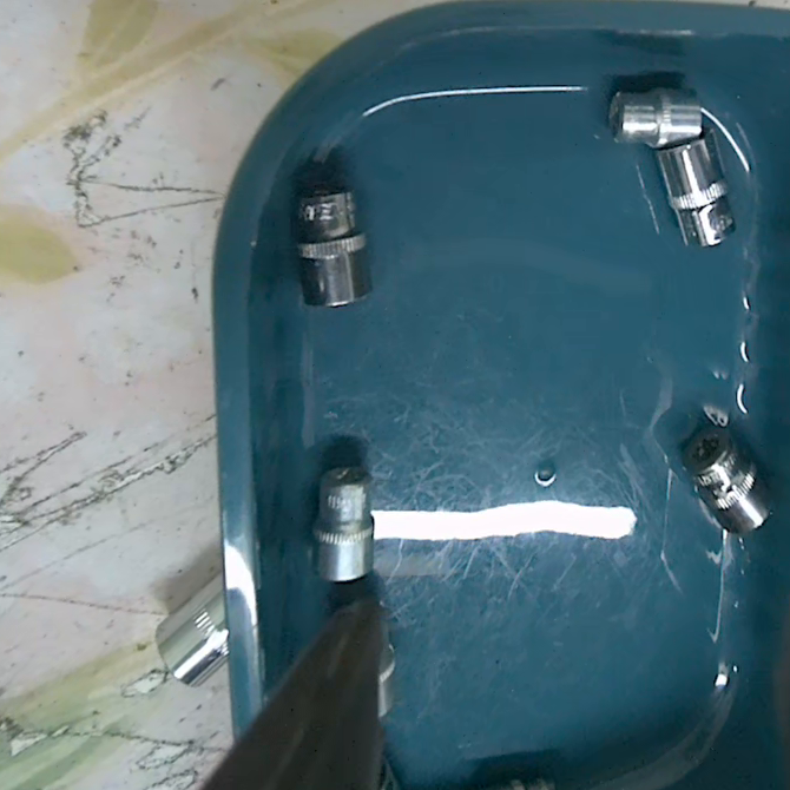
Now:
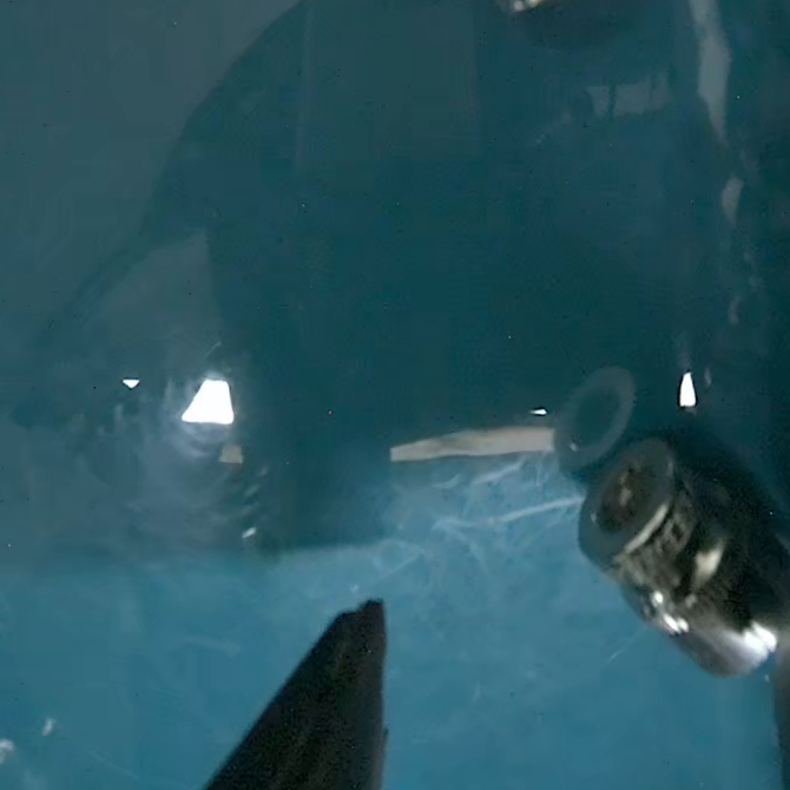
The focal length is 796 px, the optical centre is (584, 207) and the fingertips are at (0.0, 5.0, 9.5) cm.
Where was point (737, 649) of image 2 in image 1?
[751, 518]
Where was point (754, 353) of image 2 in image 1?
[766, 391]
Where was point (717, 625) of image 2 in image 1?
[744, 504]
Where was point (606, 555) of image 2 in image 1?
[702, 474]
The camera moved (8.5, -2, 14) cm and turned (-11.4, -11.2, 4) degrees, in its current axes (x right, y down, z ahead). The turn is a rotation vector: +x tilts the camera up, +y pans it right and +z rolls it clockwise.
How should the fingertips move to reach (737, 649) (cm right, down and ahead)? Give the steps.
Match in image 1: (751, 518)
Lens distortion: small
Without the rotation = (751, 518) rotated by (11.4, 11.2, -4) degrees = (925, 342)
Shift in y = 342 − 649 = -307 px
Pixels from centre = 342 − 207 = 135 px
Depth = (focal length × move down − pixels from centre × move ahead) ÷ shift = (796 × (-2) − 135 × 14) ÷ (-307) = (-1592 − 1890) ÷ (-307) = -3482 ÷ (-307) = 11.3 cm
Right of the camera ≈ 2.2 cm
Down from the camera ≈ 5.9 cm
Offset = (right, down, depth) − fingertips = (2.2, 5.9, 11.3) − (0.0, 5.0, 9.5) = (2.2, 0.9, 1.8) cm
If I closed now, would that point be between the fingertips? maybe
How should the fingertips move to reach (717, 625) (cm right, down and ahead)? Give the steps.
Match in image 1: (744, 504)
Lens distortion: small
Without the rotation = (744, 504) rotated by (11.4, 11.2, -4) degrees = (917, 329)
Shift in y = 329 − 625 = -296 px
Pixels from centre = 329 − 207 = 122 px
Depth = (focal length × move down − pixels from centre × move ahead) ÷ shift = (796 × (-2) − 122 × 14) ÷ (-296) = (-1592 − 1708) ÷ (-296) = -3300 ÷ (-296) = 11.1 cm
Right of the camera ≈ 1.9 cm
Down from the camera ≈ 5.5 cm
Offset = (right, down, depth) − fingertips = (1.9, 5.5, 11.1) − (0.0, 5.0, 9.5) = (1.9, 0.5, 1.6) cm
If I closed now, would that point be between the fingertips? maybe
